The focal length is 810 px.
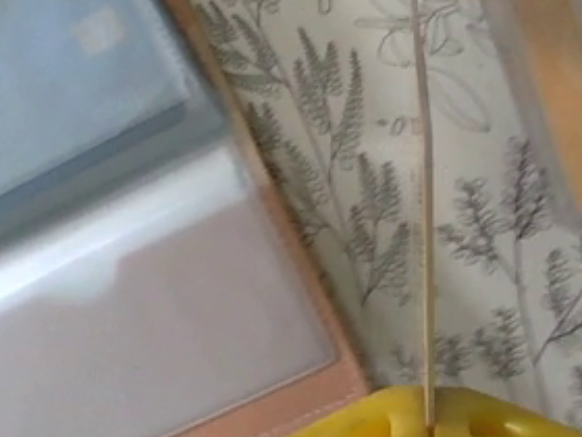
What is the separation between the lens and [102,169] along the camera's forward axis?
0.199 meters

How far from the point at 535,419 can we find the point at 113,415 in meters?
0.154

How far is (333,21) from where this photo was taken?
19.3 cm

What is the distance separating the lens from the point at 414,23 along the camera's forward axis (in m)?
0.190

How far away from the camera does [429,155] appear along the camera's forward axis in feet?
0.648

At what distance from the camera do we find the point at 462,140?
7.67 inches

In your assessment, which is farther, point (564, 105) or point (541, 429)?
point (564, 105)

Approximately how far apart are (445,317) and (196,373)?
0.063 meters

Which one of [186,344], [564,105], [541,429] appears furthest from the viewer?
[186,344]

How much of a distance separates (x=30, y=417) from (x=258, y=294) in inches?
2.70

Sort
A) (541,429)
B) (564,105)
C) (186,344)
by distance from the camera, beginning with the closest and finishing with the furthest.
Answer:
(541,429) → (564,105) → (186,344)

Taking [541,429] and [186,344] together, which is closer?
[541,429]

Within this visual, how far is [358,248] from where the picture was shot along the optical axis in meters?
0.207

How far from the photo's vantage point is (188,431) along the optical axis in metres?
0.214

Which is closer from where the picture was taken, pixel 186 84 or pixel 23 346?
pixel 186 84

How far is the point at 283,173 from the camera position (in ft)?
0.675

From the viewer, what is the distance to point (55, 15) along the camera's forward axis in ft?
0.628

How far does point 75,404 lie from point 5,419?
0.064 feet

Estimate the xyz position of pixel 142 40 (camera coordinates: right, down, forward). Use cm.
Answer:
(-3.4, -4.1, 18.9)

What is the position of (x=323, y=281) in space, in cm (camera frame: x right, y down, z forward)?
(0.9, 1.6, 21.1)

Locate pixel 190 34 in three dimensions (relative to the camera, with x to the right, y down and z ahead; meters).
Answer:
(-0.024, -0.044, 0.198)

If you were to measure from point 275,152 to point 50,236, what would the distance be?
0.057 metres

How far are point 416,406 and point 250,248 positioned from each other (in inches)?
4.54
